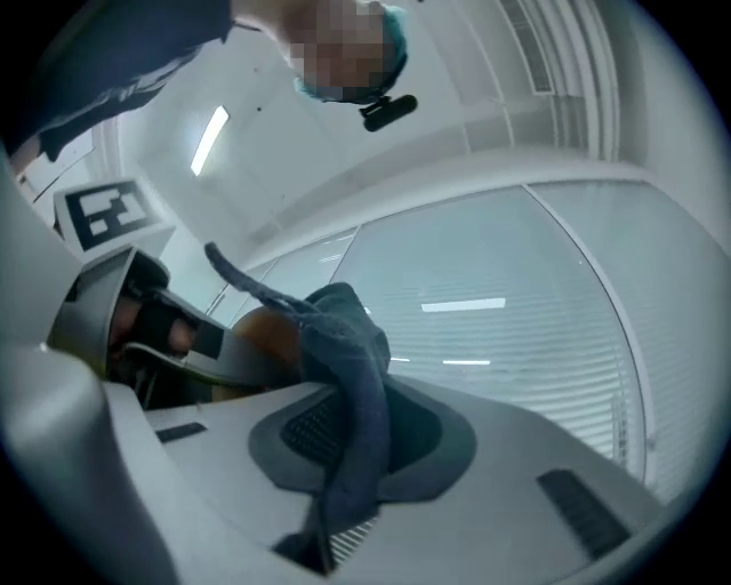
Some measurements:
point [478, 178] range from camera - 89.4 cm
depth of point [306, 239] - 161.2 cm
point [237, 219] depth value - 287.0 cm
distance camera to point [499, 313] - 39.4 cm
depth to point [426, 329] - 47.8 cm
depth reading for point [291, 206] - 239.6 cm
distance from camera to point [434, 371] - 39.1 cm
